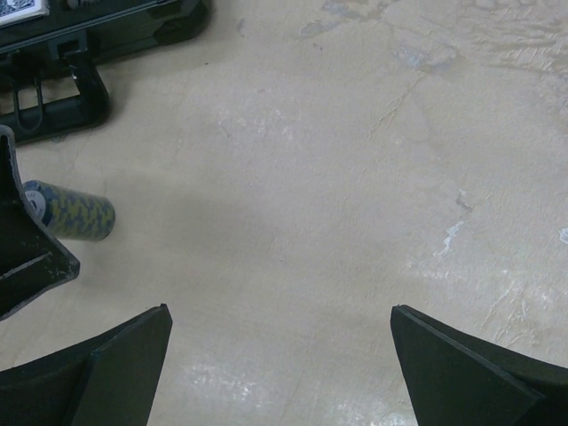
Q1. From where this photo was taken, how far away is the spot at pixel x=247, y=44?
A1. 32 centimeters.

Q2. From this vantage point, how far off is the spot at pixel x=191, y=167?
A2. 32 centimeters.

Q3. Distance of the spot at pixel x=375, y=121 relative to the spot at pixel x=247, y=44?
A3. 13 centimeters.

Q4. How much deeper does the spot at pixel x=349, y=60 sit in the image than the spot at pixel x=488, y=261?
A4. 4 centimeters.

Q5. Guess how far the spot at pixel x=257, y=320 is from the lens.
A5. 29 centimeters.

